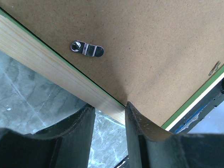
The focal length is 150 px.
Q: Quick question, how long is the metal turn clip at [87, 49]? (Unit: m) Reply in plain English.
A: The object referred to as the metal turn clip at [87, 49] is roughly 0.025 m long.
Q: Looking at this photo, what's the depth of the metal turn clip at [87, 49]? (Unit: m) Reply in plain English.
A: The metal turn clip at [87, 49] sits 0.108 m from the camera.
